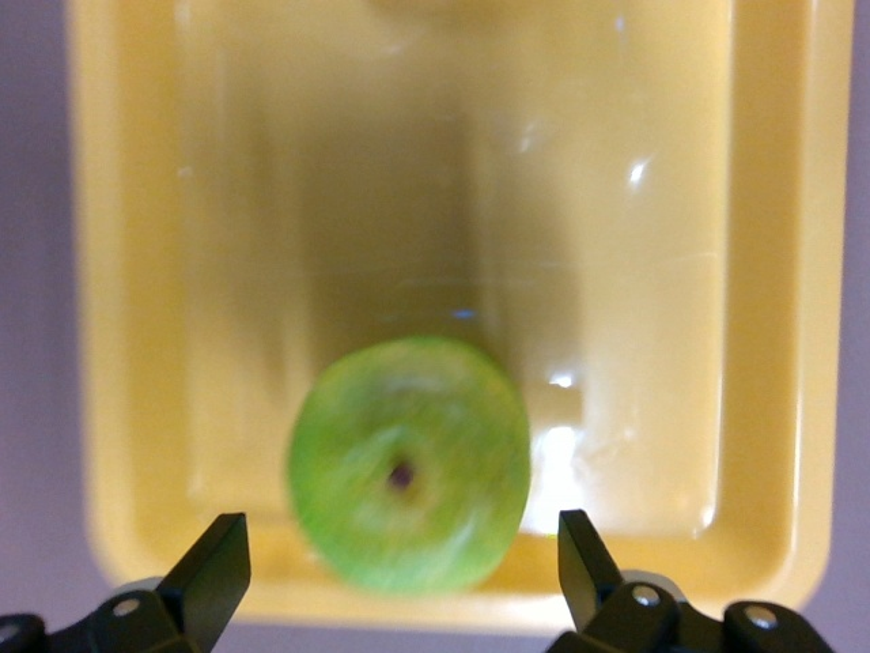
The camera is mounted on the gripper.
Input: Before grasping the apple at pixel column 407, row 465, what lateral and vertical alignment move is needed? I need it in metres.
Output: Right: 0.002 metres, up: 0.025 metres.
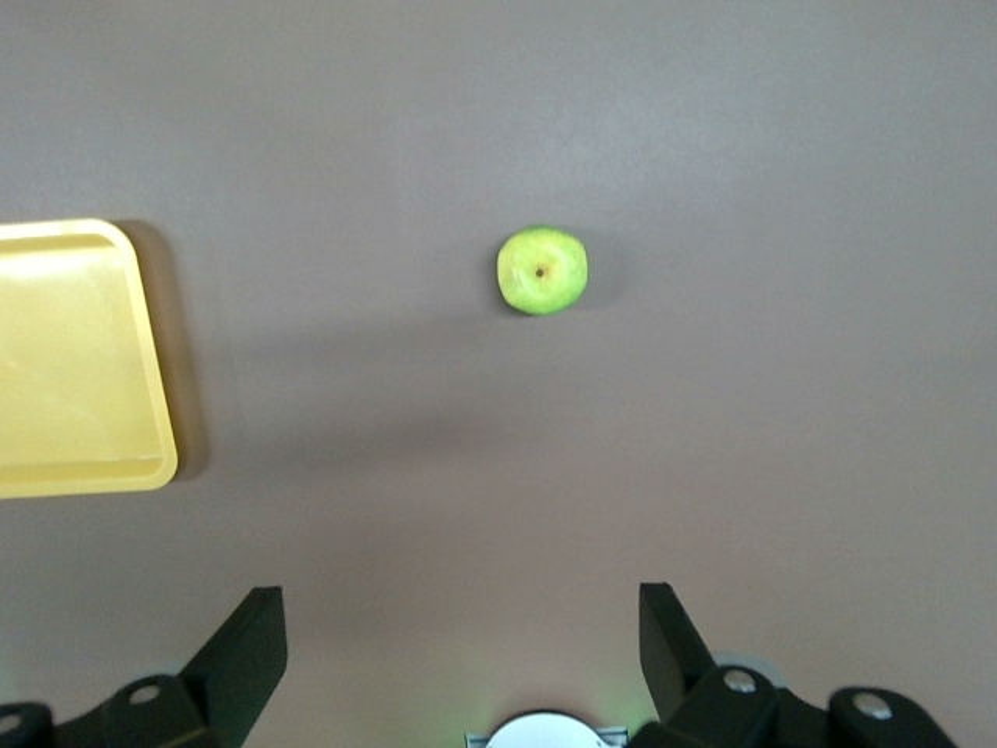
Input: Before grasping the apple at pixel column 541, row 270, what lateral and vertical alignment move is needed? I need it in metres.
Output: Right: 0.046 metres, up: 0.107 metres.
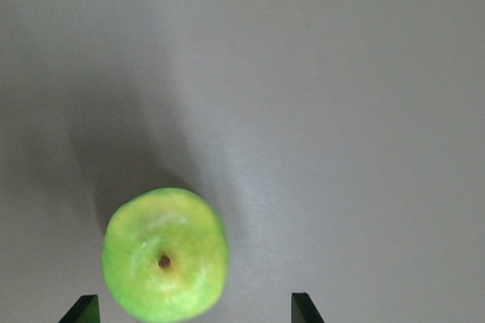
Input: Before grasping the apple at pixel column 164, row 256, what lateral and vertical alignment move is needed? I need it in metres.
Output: Left: 0.016 metres, up: 0.021 metres.
